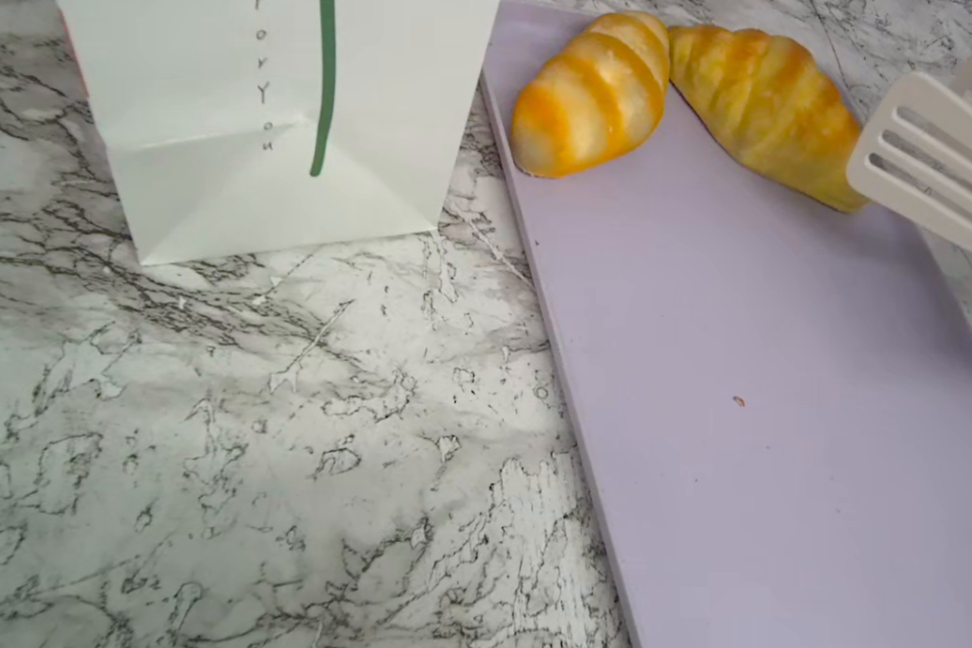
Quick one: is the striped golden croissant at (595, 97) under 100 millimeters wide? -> Yes
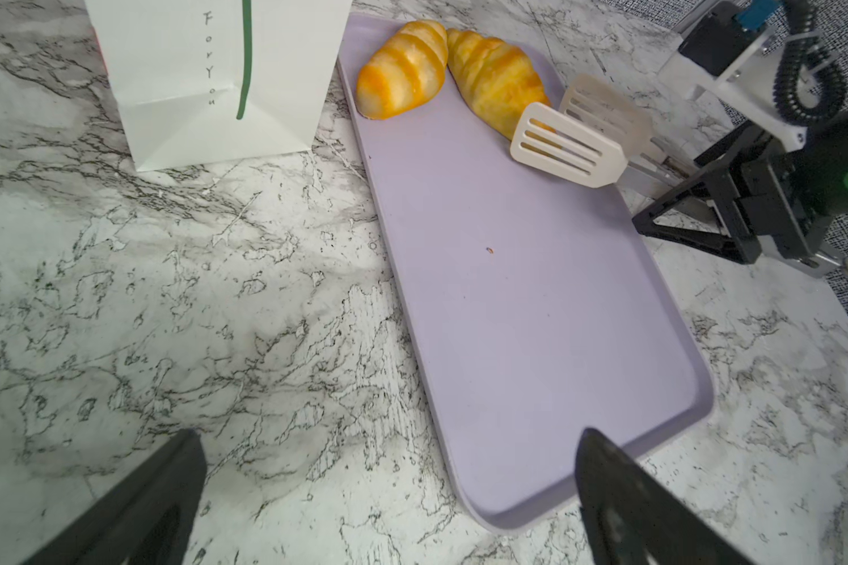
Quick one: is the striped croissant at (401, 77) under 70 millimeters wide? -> Yes
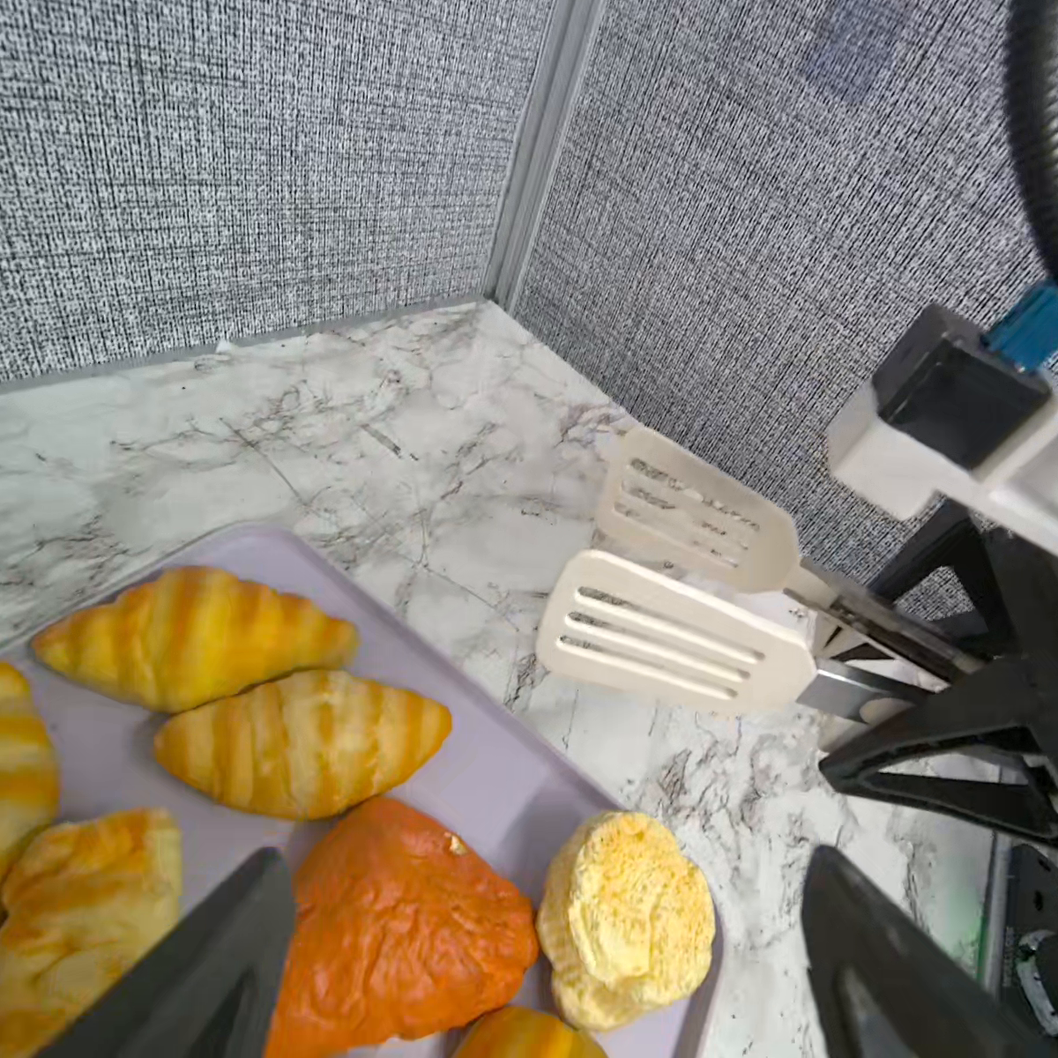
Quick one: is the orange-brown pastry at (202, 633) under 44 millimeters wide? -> No
